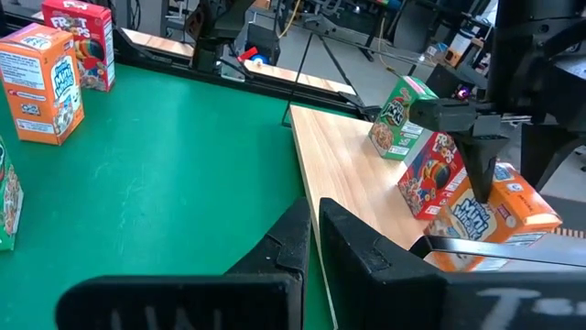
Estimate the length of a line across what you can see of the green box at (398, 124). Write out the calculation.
Physical span ~ 13.2 cm
Opposite edges: (381, 156), (423, 83)
Span in pixels = sqrt((423 - 381)**2 + (156 - 83)**2) = 84 px
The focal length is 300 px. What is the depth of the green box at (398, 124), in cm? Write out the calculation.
Depth = focal length * physical span / span in pixels = 300 * 13.2 / 84 = 47.1 cm
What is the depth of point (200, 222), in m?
0.35
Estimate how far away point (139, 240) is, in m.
0.31
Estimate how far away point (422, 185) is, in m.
0.41
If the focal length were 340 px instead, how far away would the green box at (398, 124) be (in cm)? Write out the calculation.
Depth = focal length * physical span / span in pixels = 340 * 13.2 / 84 = 53.4 cm
